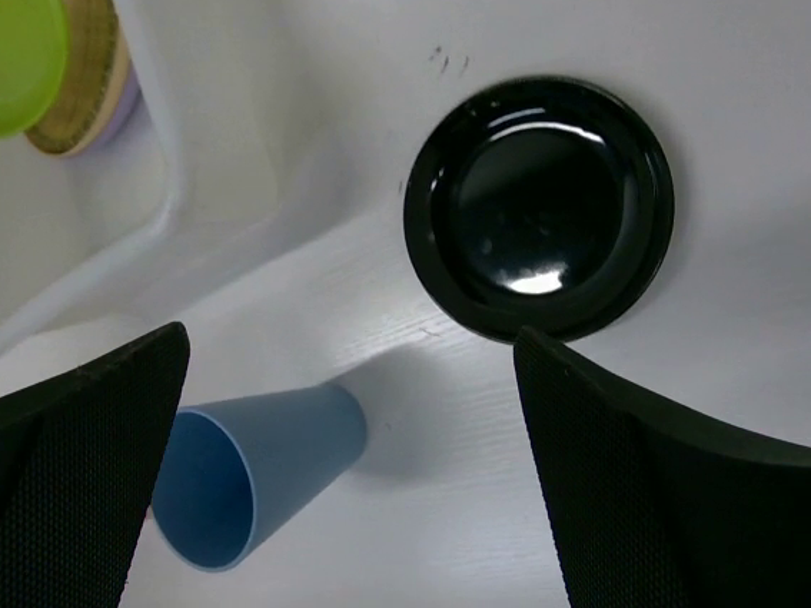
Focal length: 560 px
[request] In a list sorted by decreasing x-coordinate, would an object exactly at the image centre come before or after the blue cup?
A) after
B) before
[reply] B
[request] Would tapping the blue cup from the left move it closer to the middle of the image?
A) yes
B) no
[reply] A
